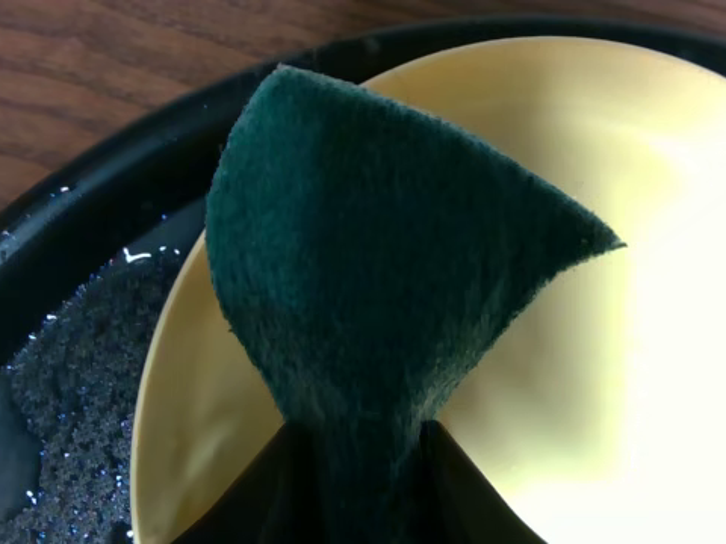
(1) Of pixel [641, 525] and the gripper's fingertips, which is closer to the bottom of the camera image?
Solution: pixel [641, 525]
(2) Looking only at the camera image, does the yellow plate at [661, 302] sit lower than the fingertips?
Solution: no
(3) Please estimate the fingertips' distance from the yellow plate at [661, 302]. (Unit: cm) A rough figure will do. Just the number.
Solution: 9
